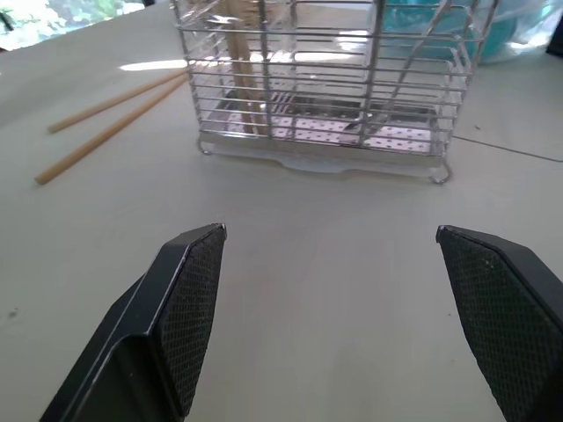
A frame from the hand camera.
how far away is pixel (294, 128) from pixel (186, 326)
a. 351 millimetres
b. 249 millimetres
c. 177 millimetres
b
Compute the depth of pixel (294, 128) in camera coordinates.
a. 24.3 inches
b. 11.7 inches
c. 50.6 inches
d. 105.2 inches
b
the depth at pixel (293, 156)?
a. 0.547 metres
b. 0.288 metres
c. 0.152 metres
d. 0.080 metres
b
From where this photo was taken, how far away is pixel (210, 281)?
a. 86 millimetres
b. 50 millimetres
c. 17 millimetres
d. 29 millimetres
a
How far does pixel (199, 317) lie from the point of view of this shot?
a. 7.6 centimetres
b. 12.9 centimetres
a
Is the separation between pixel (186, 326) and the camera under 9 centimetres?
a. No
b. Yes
b
